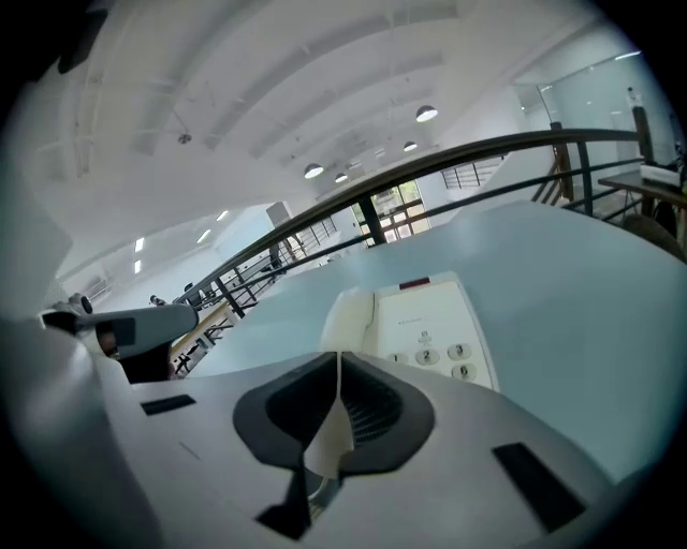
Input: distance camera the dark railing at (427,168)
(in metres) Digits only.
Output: 0.576
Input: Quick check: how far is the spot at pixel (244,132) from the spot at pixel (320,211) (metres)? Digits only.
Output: 4.422
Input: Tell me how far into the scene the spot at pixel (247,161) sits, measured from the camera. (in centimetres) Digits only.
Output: 383.2
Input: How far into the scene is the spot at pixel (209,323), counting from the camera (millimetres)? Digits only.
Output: 961
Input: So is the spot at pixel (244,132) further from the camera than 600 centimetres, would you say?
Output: no
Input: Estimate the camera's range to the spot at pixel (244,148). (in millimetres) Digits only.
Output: 3428
